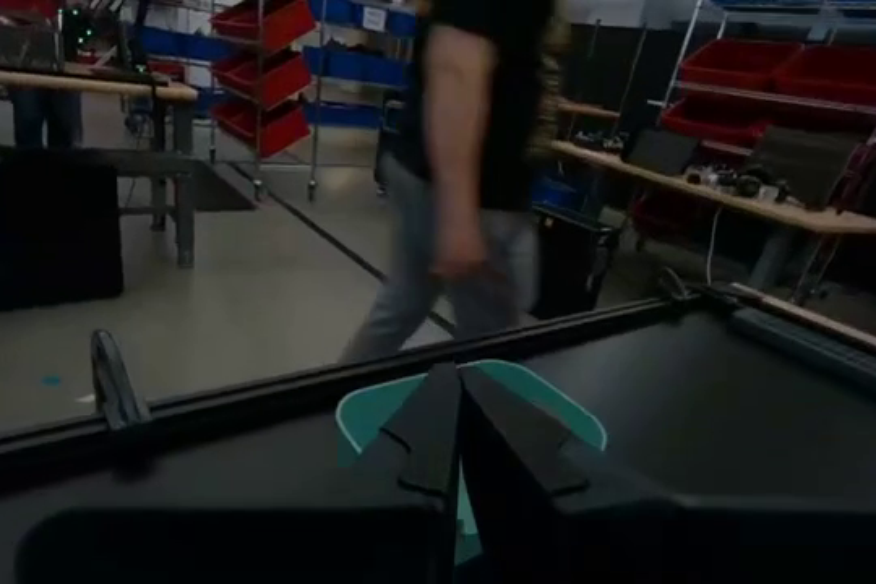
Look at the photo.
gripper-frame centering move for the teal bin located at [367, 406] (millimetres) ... 35 left, 120 down
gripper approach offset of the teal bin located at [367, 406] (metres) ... 0.186
